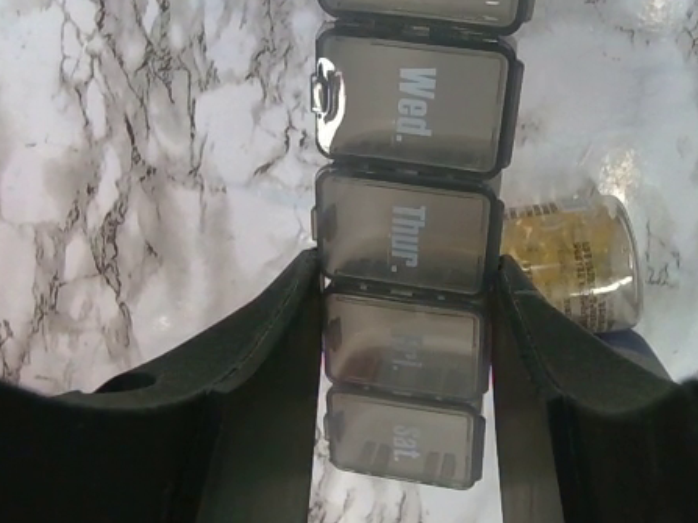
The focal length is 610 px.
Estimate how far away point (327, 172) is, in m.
0.13
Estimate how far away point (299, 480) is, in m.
0.10
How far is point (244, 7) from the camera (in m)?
0.24
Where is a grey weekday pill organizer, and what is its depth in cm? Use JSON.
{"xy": [406, 100], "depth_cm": 12.2}
